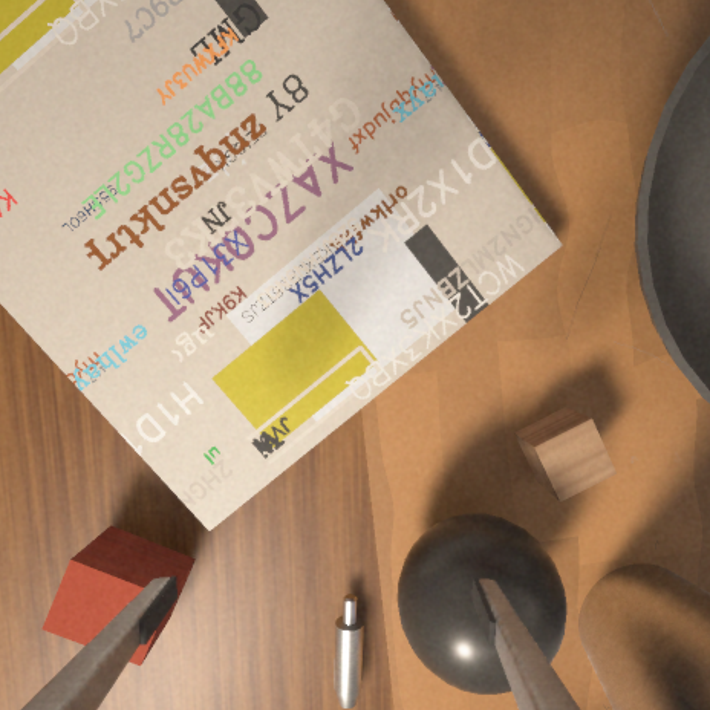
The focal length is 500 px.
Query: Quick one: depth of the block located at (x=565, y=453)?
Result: 0.169 m
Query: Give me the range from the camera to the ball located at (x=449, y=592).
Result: 0.146 m
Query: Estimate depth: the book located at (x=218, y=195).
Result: 0.175 m
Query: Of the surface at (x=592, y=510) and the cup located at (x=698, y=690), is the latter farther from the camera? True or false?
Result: false
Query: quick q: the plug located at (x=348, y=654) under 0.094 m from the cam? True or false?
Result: false
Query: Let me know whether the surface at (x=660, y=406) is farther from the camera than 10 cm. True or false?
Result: true
